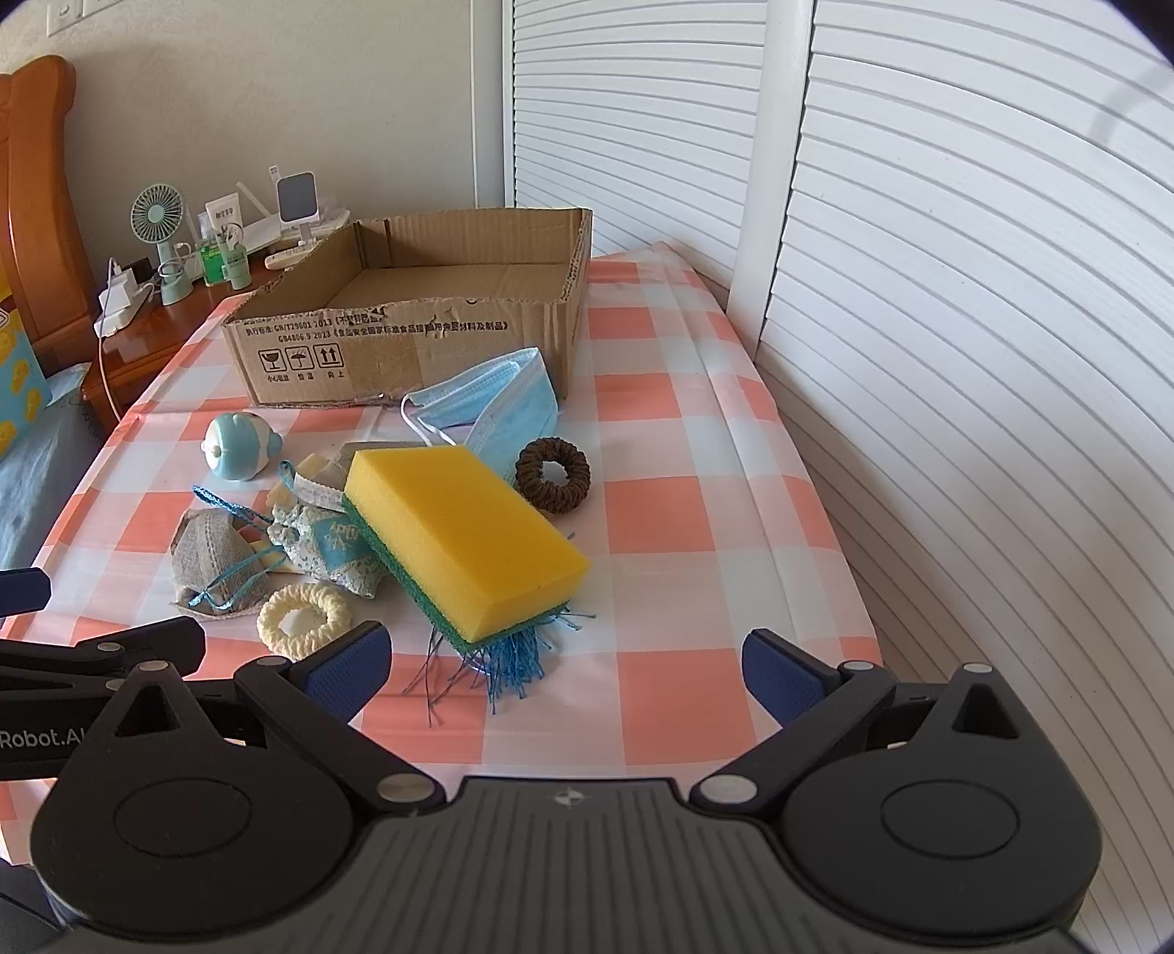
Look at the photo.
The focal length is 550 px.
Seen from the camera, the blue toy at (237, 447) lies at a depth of 298 mm.
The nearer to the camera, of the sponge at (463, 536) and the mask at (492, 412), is the sponge.
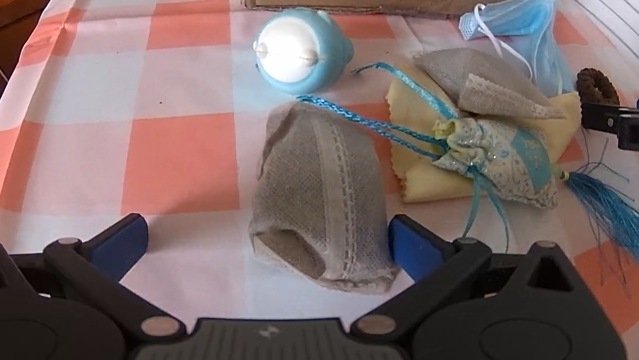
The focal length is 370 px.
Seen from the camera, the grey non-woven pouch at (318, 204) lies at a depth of 131 mm.
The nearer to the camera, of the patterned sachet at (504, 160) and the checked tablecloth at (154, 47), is the patterned sachet.
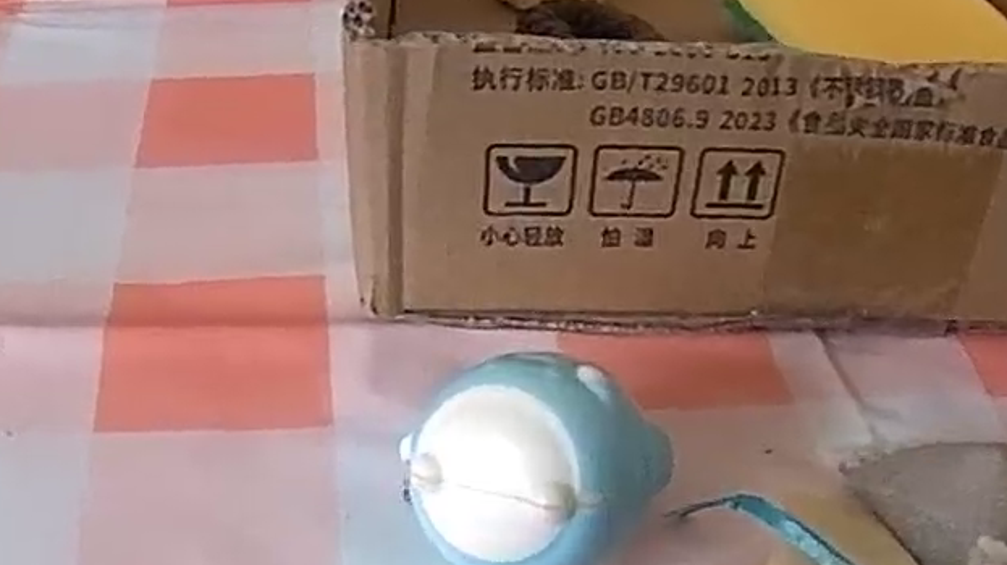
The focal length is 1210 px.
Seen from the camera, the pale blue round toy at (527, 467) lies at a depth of 213 mm.
